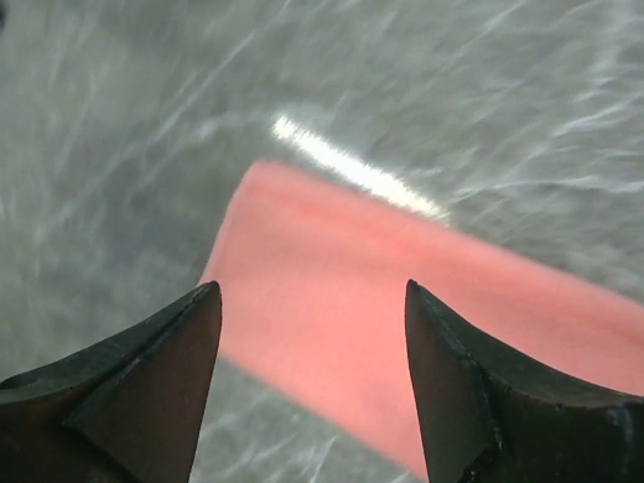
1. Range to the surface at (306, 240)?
0.30 metres
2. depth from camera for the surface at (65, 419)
0.06 metres
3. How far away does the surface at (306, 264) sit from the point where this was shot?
0.30 metres
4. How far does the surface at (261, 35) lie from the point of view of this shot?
0.34 metres
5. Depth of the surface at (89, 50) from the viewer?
0.39 metres
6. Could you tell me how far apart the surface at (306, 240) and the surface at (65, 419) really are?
0.24 metres
